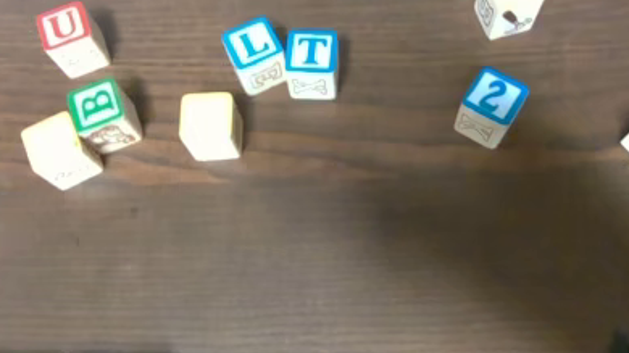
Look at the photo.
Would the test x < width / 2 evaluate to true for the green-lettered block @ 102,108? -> Yes
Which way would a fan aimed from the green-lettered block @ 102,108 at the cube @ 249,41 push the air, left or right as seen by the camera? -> Right
